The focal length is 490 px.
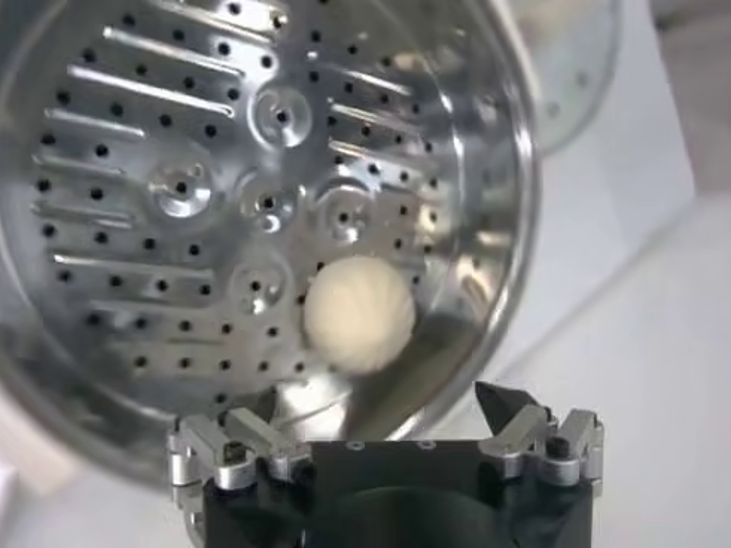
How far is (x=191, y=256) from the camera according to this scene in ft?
0.921

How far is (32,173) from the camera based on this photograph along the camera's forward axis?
240mm

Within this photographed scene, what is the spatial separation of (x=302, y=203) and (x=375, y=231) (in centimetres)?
5.2

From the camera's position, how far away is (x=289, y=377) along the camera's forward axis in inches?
12.48

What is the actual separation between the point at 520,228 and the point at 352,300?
110mm

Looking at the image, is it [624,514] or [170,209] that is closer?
[170,209]

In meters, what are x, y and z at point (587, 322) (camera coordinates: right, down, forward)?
(0.274, 0.060, 0.610)

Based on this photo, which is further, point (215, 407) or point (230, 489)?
point (215, 407)

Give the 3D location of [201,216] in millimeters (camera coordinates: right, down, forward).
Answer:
(-94, -33, 279)

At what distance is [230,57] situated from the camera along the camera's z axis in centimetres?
27.4

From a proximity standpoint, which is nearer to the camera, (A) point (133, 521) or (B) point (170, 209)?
(B) point (170, 209)

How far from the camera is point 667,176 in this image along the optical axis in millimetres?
651

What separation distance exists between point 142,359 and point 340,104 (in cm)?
19.1

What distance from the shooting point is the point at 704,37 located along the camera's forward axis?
3.640ft

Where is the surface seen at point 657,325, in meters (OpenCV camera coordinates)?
(0.329, 0.058, 0.556)

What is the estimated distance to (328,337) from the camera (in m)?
0.301

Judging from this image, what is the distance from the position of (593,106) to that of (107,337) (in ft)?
1.855

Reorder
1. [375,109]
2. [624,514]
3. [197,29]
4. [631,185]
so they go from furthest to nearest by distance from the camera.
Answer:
[631,185] → [624,514] → [375,109] → [197,29]

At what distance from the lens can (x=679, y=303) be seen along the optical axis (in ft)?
1.860

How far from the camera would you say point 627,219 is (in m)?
0.632

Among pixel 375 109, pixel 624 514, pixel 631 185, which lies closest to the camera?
pixel 375 109

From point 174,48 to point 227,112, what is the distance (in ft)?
0.135

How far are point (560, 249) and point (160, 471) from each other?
1.655 feet
